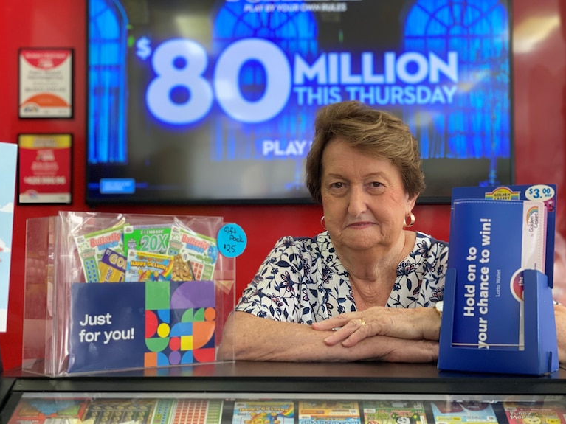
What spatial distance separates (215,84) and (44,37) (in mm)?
913

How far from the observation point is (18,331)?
3.20 m

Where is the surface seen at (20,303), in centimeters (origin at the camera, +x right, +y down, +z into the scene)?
(-128, 45, 318)

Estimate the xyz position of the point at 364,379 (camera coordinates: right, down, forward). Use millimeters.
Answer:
(125, 256, 1006)

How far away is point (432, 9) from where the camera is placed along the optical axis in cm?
319

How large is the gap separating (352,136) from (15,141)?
2.15m

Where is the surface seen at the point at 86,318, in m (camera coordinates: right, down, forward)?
(-0.31, 0.17, 1.05)

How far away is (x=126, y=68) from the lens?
3.19 metres

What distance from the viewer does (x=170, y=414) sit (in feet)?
3.24

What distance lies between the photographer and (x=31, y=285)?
42.8 inches

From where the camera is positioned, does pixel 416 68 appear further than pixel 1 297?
Yes

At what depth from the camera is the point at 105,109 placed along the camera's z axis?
10.4 feet

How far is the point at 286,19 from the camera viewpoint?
3.18m

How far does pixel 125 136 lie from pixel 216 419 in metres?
2.40

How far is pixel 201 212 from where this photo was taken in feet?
10.6

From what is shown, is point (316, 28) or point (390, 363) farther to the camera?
point (316, 28)

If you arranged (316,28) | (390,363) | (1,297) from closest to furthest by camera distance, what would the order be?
(1,297) → (390,363) → (316,28)

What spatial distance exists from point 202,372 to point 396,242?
0.96 metres

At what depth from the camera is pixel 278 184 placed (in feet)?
10.4

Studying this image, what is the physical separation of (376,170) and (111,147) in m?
1.77

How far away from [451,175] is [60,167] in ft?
6.26

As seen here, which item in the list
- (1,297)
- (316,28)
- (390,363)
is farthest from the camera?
(316,28)
